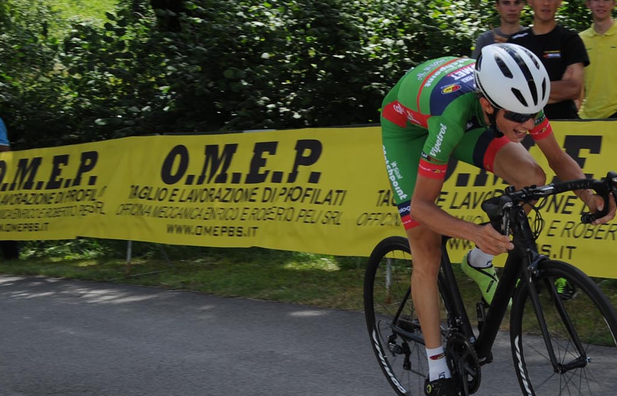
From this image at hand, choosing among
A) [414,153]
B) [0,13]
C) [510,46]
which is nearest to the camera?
[510,46]

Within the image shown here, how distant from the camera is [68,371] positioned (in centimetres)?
675

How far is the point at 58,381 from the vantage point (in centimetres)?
649

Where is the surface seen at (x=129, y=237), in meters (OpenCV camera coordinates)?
(-1.85, 0.41, 10.86)

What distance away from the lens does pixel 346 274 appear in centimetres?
986

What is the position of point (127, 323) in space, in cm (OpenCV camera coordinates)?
(-144, 99, 833)

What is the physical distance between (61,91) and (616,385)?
12330mm

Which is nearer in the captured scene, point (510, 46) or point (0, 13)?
point (510, 46)

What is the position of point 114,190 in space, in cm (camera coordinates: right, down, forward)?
(-206, -8, 1115)

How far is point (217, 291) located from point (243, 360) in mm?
2802

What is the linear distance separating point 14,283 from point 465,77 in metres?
7.45

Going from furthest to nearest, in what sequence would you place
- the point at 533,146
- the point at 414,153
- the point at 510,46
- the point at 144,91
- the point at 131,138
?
the point at 144,91 → the point at 131,138 → the point at 533,146 → the point at 414,153 → the point at 510,46

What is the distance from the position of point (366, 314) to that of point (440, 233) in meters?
1.37

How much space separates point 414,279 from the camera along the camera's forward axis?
518cm

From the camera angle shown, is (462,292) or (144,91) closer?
(462,292)

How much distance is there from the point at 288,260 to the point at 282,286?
1617 millimetres

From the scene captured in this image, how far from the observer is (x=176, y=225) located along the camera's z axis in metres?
10.3

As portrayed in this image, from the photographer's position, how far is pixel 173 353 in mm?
7163

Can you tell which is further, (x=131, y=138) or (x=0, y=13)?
(x=0, y=13)

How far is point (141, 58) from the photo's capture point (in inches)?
558

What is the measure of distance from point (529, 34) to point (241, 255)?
5065 mm

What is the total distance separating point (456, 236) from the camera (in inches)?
181

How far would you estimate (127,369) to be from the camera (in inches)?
265
